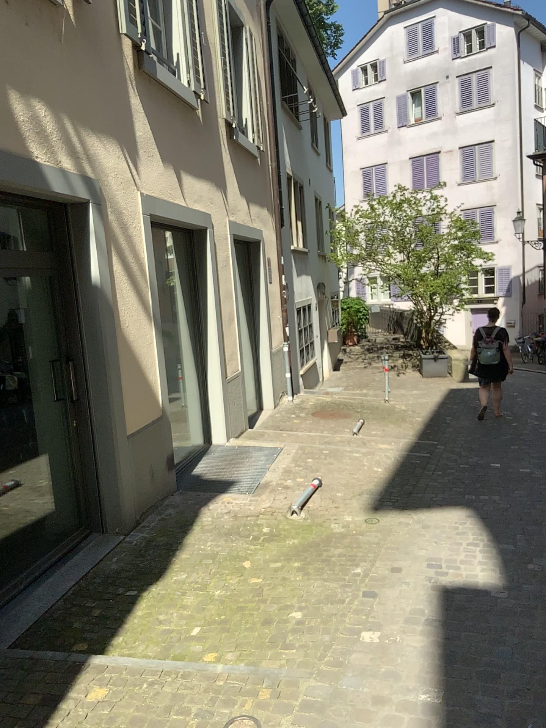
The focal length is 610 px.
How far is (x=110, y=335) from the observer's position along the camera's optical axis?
4.49 metres

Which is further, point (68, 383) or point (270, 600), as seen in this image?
point (68, 383)

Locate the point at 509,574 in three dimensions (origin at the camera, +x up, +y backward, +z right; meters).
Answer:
(-1.23, -3.52, 1.36)

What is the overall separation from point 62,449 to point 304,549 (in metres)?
1.97

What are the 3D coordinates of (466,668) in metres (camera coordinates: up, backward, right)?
(-1.31, -2.61, 0.82)

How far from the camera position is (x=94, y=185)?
4.35 meters

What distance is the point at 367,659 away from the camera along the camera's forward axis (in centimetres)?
272

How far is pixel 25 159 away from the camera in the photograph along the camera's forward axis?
3.60 m

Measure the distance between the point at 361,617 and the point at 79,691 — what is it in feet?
4.55

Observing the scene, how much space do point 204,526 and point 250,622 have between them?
160 centimetres

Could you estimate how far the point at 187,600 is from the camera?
3523 millimetres

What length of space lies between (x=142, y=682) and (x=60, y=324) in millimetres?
2649

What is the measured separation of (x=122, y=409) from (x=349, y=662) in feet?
8.60

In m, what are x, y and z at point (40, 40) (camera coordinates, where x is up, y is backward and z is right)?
(2.01, -3.80, -1.46)

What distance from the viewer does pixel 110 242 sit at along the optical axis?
15.0 feet

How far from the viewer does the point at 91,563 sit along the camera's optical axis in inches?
163

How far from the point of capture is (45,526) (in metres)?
4.41

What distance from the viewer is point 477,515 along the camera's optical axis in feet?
15.0

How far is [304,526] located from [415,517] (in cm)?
84
